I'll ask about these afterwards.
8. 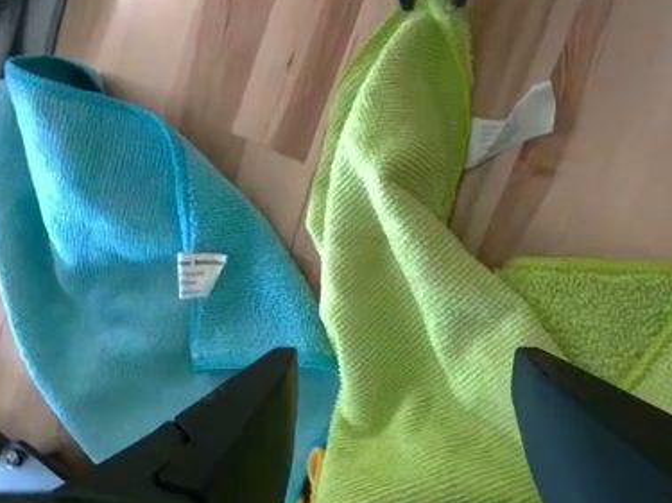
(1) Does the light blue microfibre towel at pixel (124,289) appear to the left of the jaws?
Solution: Yes.
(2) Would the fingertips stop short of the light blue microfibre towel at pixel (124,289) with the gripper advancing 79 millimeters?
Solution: Yes.
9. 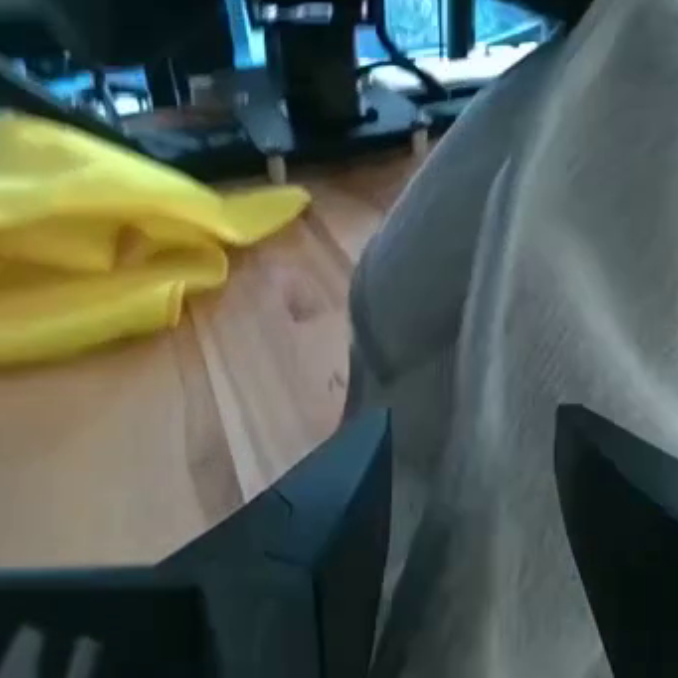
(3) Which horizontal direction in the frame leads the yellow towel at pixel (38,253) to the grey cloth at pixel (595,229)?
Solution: Right.
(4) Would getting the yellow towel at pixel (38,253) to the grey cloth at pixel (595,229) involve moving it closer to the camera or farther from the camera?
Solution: Closer.
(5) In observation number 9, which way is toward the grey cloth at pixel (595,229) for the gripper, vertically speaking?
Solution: Up.
